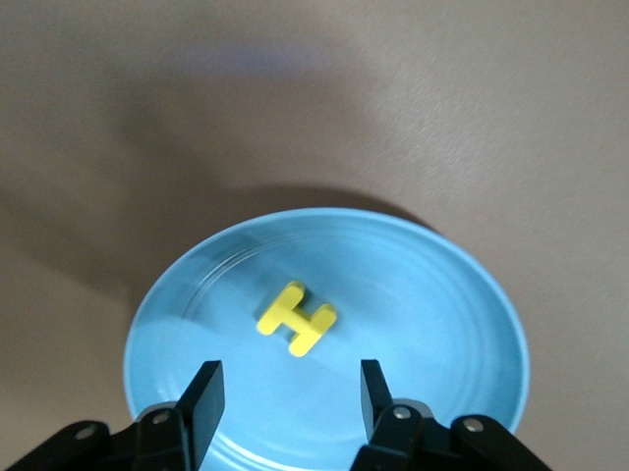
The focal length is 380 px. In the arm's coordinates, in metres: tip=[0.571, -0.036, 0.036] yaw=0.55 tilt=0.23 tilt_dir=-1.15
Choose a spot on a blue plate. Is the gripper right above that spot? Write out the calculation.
Blue plate: pixel (442, 324)
Spot straight below the gripper: (295, 338)
Offset right in the picture ~ 0.075 m
Offset up in the picture ~ 0.003 m
Picture right, in the arm's axes = (cos(yaw), sin(yaw)) = (cos(0.55), sin(0.55)) = (0.853, 0.523)
Picture up, in the arm's axes = (-sin(yaw), cos(yaw)) = (-0.523, 0.853)
Move = offset right * picture right + offset up * picture up = 0.075 * (0.853, 0.523) + 0.003 * (-0.523, 0.853) = (0.062, 0.042) m
Target = tip + move = (0.571, -0.036) + (0.062, 0.042) = (0.633, 0.006) m
Distance to move = sqrt(0.062**2 + 0.042**2) = 0.075 m
Lined up (within 0.02 m)? 0.075 >= 0.02, so no
